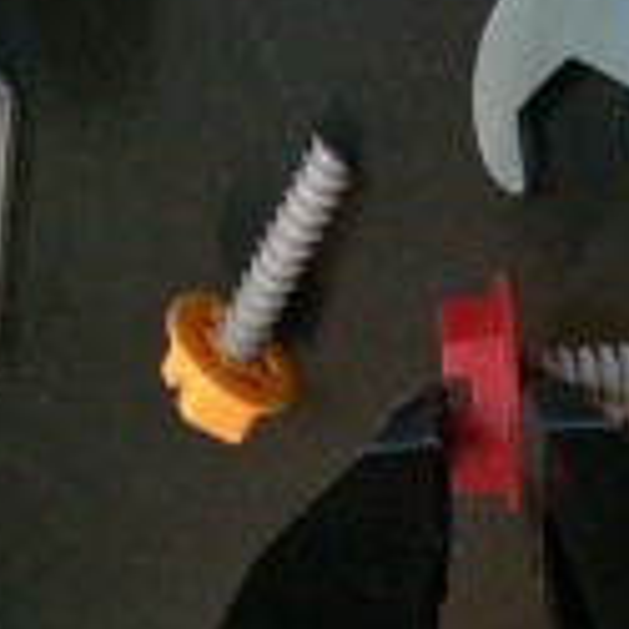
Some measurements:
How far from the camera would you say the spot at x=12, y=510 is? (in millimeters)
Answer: The camera is 326mm from the spot at x=12, y=510.
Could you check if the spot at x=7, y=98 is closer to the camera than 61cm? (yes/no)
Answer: Yes
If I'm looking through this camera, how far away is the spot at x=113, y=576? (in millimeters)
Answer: 306mm or so.
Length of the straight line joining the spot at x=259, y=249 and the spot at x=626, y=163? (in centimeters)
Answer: Straight line: 9.2cm.
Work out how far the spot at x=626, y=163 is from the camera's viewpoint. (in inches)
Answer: I'd say 6.4in.
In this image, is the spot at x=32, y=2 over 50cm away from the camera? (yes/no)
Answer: No
